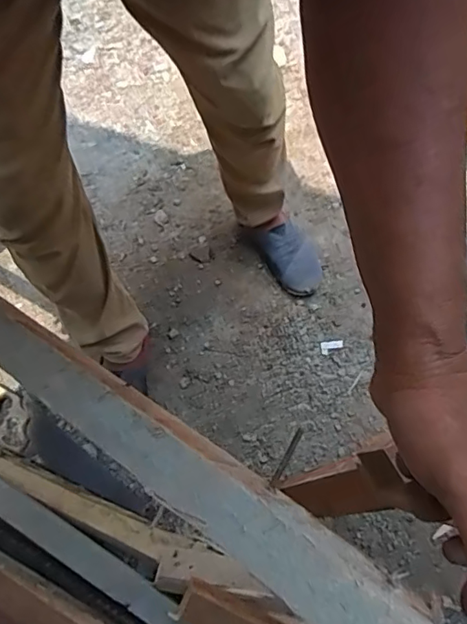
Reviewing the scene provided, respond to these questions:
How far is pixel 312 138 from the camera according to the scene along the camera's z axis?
1380mm

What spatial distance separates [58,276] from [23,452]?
392mm

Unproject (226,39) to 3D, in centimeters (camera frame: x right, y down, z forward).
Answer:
(-0.9, -32.3, 65.7)

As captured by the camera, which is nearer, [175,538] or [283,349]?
[175,538]

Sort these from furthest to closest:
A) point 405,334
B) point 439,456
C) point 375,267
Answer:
point 375,267 > point 405,334 > point 439,456

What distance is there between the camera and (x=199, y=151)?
1376 mm

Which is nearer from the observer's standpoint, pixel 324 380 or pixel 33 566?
pixel 33 566

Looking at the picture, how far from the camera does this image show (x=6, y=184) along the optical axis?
0.593m

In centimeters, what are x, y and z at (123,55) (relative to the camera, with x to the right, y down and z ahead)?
(-31.9, -73.5, 158.5)

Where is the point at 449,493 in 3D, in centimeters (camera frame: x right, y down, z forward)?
(9.6, 8.1, 21.7)

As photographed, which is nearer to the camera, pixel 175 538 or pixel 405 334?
pixel 405 334

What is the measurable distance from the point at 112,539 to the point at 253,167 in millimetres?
673

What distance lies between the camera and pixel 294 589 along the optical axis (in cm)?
22.1

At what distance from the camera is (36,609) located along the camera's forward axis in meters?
0.741

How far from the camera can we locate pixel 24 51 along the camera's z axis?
54.5 centimetres

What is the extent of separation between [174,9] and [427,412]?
575 mm

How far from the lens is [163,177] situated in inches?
51.75

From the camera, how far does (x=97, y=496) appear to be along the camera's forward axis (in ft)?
2.841

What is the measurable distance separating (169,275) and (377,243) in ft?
2.905

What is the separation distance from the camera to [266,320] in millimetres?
1060

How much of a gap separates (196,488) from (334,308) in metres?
0.858

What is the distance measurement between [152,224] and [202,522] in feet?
3.367

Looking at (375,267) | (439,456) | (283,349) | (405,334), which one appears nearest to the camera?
(439,456)
